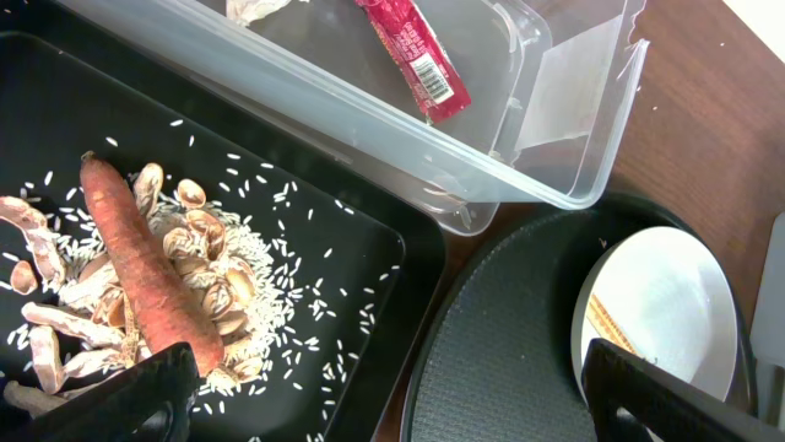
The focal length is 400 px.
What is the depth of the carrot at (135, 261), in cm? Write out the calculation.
True size: about 11.9 cm
Edges: (80, 173), (206, 375)
Apparent size = sqrt((206 - 80)^2 + (375 - 173)^2) = 238 px
Depth = focal length * true size / apparent size = 400 * 11.9 / 238 = 20.0 cm
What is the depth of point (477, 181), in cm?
21.5
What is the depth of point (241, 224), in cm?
23.3
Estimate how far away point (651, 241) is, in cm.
34.1
